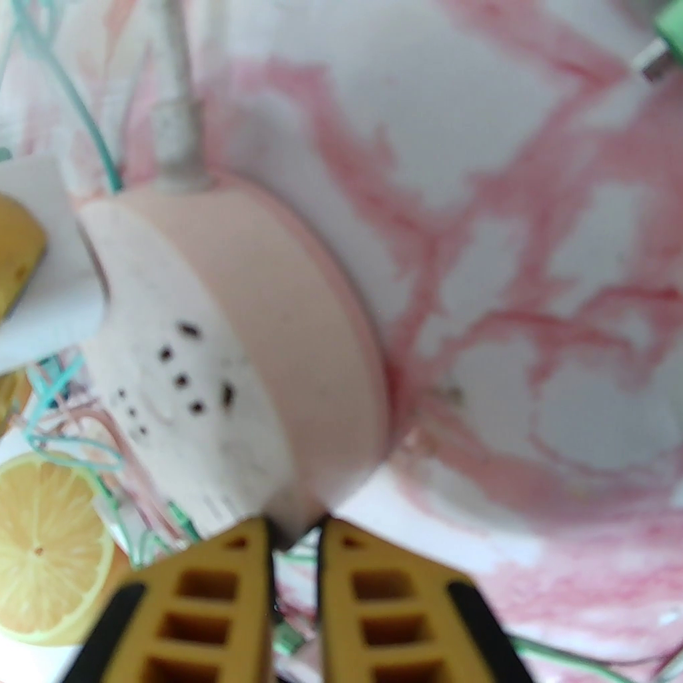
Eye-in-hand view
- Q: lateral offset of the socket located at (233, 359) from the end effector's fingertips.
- 1.3 centimetres left, roughly.
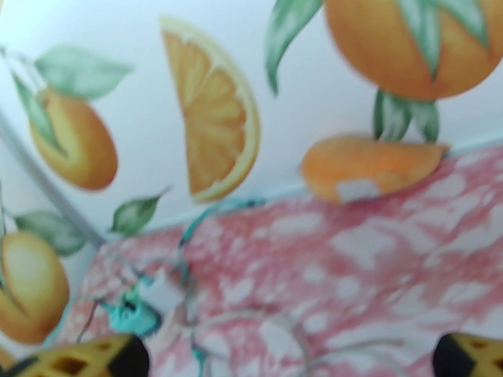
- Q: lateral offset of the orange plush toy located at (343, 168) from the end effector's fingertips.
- 6.5 centimetres right, roughly.
